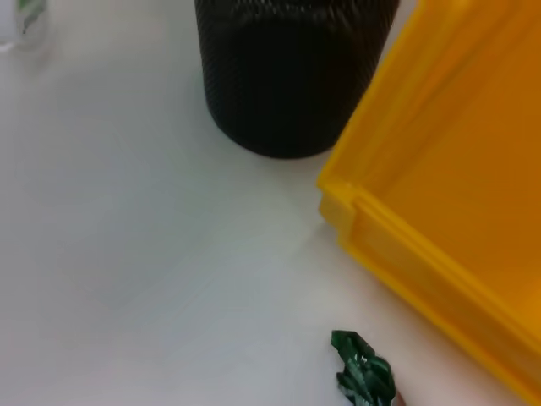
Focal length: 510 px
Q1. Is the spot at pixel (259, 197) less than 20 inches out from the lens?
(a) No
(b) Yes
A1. (b) Yes

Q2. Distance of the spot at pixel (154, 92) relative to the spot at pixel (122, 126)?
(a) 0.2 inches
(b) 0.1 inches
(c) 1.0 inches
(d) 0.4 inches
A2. (c) 1.0 inches

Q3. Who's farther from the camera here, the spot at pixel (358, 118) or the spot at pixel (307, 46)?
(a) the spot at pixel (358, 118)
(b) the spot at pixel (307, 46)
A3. (b) the spot at pixel (307, 46)

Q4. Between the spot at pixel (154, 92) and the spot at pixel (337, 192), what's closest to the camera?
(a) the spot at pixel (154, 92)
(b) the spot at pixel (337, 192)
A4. (b) the spot at pixel (337, 192)

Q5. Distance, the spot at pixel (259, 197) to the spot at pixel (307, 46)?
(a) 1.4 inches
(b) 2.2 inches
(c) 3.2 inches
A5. (c) 3.2 inches

